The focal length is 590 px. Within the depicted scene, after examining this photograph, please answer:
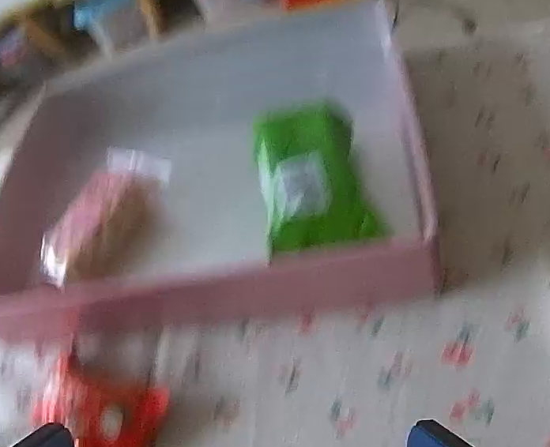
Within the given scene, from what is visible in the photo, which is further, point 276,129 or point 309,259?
point 276,129

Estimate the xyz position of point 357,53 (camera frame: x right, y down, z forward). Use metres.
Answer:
(0.056, -0.115, 0.383)

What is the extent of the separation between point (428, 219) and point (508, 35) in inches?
7.98

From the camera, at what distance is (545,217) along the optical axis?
0.890 feet

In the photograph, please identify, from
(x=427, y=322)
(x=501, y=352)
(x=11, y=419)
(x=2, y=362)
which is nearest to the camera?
(x=501, y=352)

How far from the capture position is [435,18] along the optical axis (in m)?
0.949

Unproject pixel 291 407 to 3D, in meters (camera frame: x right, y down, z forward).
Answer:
(0.008, 0.081, 0.252)

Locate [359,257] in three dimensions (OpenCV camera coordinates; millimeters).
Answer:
(35, 13, 239)

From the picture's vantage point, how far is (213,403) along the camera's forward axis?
26.4 cm

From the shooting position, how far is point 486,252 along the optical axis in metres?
0.270

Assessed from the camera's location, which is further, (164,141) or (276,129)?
(164,141)

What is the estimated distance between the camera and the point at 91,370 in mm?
294

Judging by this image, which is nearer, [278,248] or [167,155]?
[278,248]

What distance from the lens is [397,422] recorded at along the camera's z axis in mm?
232

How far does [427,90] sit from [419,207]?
96mm

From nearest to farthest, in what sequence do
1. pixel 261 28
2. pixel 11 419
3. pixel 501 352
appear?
pixel 501 352 < pixel 11 419 < pixel 261 28

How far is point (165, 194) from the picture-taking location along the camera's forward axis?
36.5cm

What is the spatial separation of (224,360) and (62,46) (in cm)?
116.8

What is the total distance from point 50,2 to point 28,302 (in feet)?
3.558

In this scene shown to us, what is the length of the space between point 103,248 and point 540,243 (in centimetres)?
23.3

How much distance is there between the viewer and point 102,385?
26.1 centimetres

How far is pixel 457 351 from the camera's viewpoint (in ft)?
0.800

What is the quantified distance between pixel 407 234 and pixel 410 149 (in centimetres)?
5.6
